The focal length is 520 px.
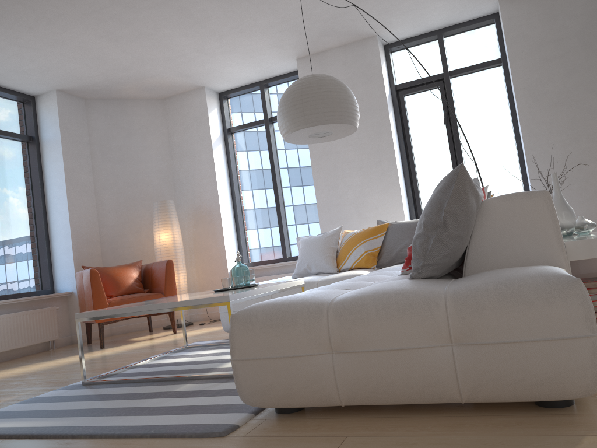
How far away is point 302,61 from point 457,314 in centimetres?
509

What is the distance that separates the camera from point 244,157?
7.00 meters

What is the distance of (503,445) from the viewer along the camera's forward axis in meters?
1.40

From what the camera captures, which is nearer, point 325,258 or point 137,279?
point 325,258

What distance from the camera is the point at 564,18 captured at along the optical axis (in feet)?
16.9

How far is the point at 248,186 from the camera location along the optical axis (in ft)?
22.9

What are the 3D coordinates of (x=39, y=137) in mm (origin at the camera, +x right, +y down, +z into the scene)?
(-3117, -1044, 6233)

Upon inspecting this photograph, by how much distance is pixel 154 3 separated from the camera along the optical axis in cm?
456

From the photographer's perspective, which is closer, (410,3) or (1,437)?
(1,437)

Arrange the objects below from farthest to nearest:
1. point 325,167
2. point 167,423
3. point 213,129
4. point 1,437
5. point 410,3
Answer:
point 213,129
point 325,167
point 410,3
point 1,437
point 167,423

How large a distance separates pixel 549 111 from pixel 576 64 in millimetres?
505

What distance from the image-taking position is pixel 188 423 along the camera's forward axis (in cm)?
199

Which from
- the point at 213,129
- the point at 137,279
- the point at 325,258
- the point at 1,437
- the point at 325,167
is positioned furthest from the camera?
the point at 213,129

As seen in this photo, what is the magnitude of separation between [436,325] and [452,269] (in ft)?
1.90

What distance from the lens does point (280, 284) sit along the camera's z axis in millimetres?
3385

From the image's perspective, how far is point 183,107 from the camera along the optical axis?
6.83 metres

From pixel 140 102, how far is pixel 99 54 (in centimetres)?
144

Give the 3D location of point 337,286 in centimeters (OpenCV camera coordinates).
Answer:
(18, 29, 242)

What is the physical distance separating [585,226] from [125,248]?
519 centimetres

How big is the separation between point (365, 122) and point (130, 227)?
322cm

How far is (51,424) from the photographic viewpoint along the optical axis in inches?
89.2

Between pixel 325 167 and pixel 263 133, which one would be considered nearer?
pixel 325 167

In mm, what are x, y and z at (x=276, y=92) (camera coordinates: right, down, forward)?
(-289, -1739, 6838)
